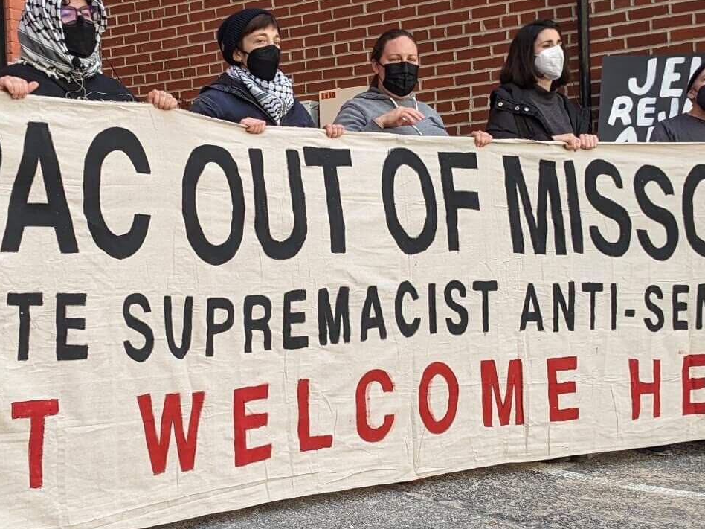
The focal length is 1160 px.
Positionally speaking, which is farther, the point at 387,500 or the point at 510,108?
the point at 510,108

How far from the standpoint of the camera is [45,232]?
380 centimetres

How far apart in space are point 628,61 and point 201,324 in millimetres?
3715

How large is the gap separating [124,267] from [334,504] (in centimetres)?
128

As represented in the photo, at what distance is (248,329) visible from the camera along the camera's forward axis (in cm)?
433

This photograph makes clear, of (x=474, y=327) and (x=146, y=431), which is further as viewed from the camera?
(x=474, y=327)

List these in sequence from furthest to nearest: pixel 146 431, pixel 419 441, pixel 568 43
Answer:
pixel 568 43 > pixel 419 441 > pixel 146 431

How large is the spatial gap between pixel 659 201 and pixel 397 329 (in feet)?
5.18

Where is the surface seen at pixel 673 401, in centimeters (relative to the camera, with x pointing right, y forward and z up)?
(151, 549, -65)

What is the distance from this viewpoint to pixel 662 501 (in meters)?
4.62

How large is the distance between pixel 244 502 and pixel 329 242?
1.07m

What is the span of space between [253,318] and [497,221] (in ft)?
4.33

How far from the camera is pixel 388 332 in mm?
4749

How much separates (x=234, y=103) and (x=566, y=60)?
10.3ft

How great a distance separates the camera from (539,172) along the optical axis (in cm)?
525

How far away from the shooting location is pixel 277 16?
329 inches

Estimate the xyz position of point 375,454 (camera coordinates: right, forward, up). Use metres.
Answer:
(0.09, 4.67, -0.77)

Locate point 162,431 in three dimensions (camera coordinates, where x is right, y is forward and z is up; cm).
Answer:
(-66, 402, -58)

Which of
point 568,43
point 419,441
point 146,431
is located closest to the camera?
point 146,431

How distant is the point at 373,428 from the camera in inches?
184

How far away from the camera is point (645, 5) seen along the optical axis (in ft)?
23.2

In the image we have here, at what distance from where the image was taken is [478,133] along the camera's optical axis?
5.10 m
